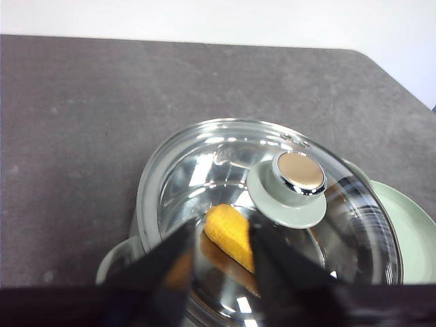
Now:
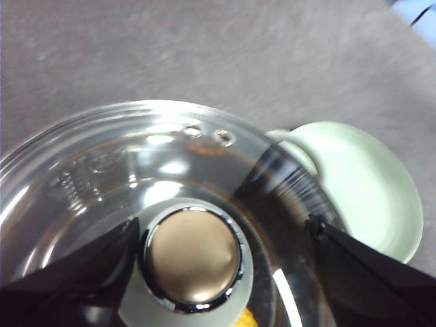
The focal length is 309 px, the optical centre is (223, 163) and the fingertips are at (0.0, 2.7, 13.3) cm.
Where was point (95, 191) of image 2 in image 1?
[211, 178]
